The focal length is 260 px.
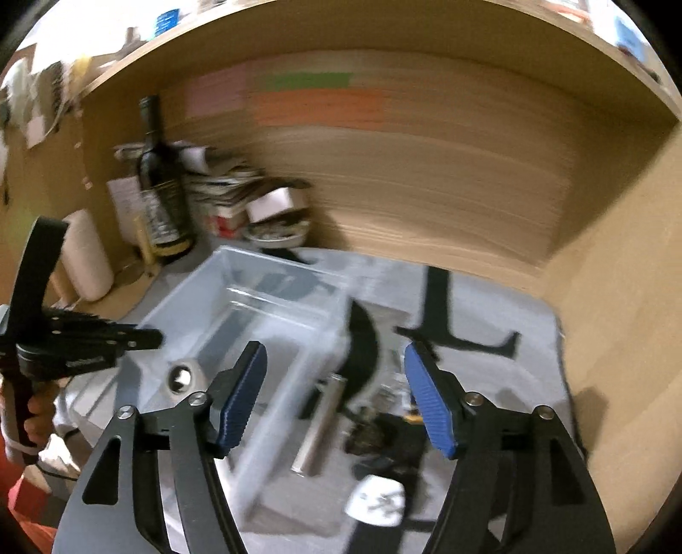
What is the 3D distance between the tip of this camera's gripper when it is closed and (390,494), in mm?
121

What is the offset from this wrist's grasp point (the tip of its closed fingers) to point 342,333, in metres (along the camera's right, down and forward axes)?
(0.009, 0.022, 0.169)

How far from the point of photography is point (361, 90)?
12.09 inches

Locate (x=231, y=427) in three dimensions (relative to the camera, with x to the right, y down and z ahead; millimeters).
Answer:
(-31, 43, 66)

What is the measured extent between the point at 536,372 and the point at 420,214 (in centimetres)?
29.1

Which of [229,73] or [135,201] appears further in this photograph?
[135,201]

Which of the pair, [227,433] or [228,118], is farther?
[228,118]

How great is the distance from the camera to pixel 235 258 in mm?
297

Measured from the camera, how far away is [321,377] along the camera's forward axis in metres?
0.252

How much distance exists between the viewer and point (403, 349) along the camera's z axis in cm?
28.3

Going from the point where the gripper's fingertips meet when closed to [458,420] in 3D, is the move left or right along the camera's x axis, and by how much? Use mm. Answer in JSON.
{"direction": "right", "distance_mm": 35}

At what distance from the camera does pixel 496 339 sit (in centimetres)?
28.7

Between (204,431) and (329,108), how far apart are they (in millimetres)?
416

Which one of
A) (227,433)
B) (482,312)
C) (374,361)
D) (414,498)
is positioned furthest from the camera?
(482,312)

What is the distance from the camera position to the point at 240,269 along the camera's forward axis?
30.6 cm

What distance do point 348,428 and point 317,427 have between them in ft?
0.097

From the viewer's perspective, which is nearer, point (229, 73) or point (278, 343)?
point (278, 343)

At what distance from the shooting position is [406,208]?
15.64 inches

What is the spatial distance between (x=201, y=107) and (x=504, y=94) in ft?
1.712

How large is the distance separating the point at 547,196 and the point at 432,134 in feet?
0.675

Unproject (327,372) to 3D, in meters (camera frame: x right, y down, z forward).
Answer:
(-0.007, 0.091, 0.258)

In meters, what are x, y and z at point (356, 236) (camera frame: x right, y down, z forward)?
(0.039, -0.081, 0.453)

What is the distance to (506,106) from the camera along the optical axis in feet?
0.803

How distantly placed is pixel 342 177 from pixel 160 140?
0.289m

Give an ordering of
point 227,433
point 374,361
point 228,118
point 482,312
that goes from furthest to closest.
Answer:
point 228,118, point 482,312, point 374,361, point 227,433

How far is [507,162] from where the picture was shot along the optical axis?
29.4cm

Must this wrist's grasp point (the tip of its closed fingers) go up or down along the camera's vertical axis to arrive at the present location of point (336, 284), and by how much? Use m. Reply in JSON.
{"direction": "up", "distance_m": 0.034}
